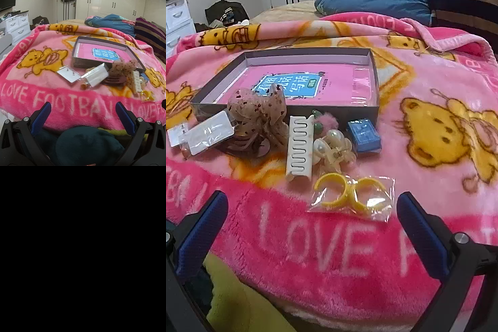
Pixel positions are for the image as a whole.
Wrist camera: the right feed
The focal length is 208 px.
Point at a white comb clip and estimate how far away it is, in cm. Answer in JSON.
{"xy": [299, 146], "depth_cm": 22.3}
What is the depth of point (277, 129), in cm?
25.2
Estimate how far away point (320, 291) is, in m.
0.156
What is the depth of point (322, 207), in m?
0.197
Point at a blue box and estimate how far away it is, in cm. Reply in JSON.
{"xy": [363, 133], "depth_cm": 23.7}
